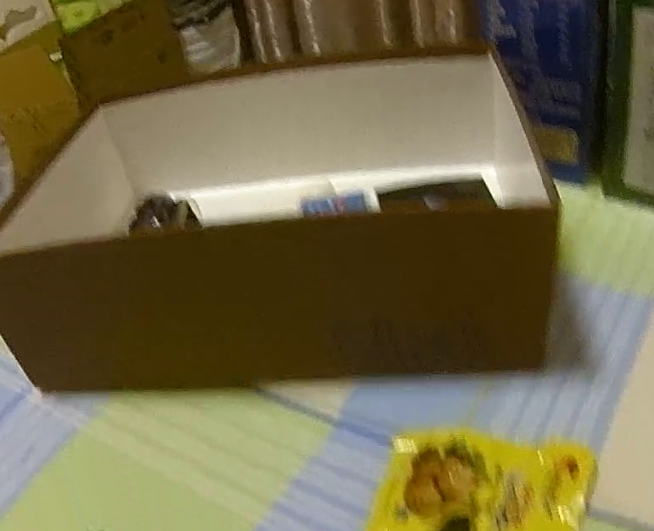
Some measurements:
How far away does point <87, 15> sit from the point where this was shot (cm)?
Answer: 131 centimetres
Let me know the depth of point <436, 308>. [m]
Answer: 0.32 metres
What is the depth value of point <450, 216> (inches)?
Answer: 11 inches
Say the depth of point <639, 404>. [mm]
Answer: 313 millimetres
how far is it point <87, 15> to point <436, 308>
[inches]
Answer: 52 inches
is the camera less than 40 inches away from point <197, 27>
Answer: nope
